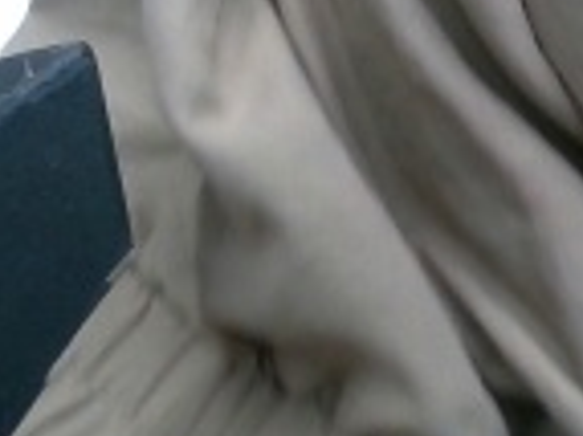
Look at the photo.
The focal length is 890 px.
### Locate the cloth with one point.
x=552, y=87

